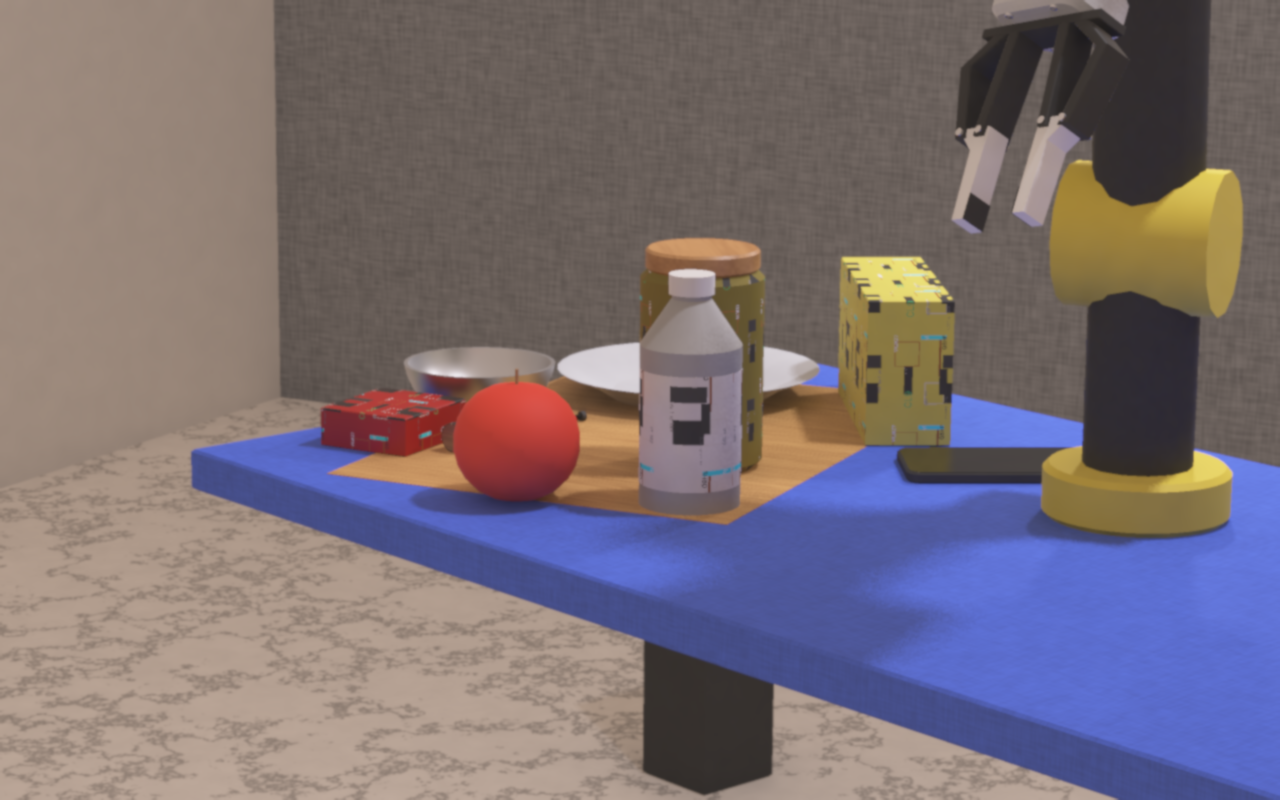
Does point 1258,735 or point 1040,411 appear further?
point 1040,411

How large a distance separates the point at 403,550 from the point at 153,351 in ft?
14.18

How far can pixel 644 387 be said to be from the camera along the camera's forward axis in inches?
80.28

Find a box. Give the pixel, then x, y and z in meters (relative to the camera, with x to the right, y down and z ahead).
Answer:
(389, 421), at (-0.175, 0.015, 2.190)

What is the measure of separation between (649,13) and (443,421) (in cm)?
395.6

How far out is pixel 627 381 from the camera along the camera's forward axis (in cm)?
242.4

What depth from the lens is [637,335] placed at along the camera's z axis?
6253mm

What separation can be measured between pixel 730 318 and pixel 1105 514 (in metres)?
0.29

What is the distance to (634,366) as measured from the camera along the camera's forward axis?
8.051ft

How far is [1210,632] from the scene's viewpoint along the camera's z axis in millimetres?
1790

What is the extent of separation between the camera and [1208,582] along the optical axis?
1.89 metres

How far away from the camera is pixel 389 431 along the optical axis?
219.2 centimetres

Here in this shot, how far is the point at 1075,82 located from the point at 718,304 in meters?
0.44

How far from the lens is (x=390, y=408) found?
2215mm

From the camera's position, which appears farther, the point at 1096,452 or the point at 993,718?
the point at 1096,452

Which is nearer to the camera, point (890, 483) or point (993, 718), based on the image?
point (993, 718)

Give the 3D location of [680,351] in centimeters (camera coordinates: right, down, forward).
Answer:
(2.6, -3.1, 201.7)

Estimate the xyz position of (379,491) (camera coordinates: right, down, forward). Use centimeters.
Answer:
(-17.5, 6.1, 209.6)
